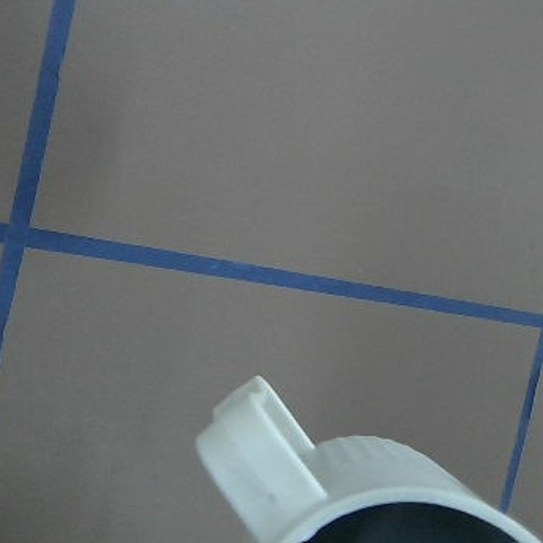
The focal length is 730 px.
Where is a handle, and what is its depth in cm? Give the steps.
Location: (252, 449)
Endpoints: (220, 403), (300, 514)
Apparent size = √((300 - 220)² + (514 - 403)²) = 137 px
Actual size ≈ 3.0 cm
Depth = focal length × actual size / apparent size = 730 × 3.0 / 137 = 16.0 cm
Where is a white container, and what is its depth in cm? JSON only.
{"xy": [343, 504], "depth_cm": 16.3}
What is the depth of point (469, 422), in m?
0.518
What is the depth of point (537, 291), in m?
0.539
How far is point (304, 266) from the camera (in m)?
0.436
